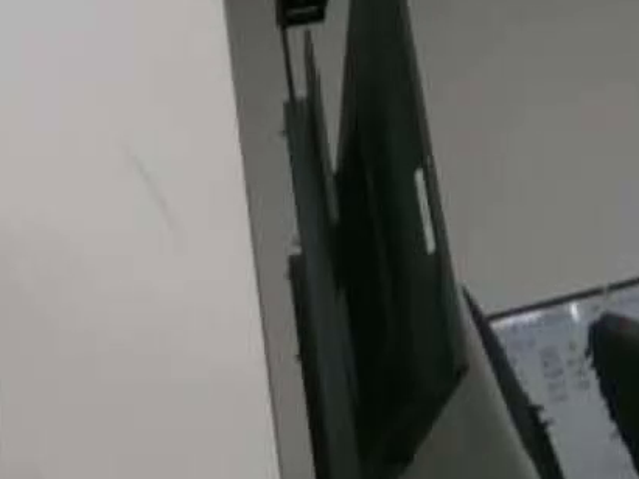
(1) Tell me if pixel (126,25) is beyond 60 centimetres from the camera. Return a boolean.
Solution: true
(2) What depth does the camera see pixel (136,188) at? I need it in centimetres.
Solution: ~95.5 centimetres
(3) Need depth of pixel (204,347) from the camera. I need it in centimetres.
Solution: ~91.5 centimetres
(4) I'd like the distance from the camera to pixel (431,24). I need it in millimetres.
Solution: ~3263 millimetres
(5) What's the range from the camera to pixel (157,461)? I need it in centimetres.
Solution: ~87.9 centimetres
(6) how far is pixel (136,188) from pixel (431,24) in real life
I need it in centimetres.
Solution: ~248.5 centimetres
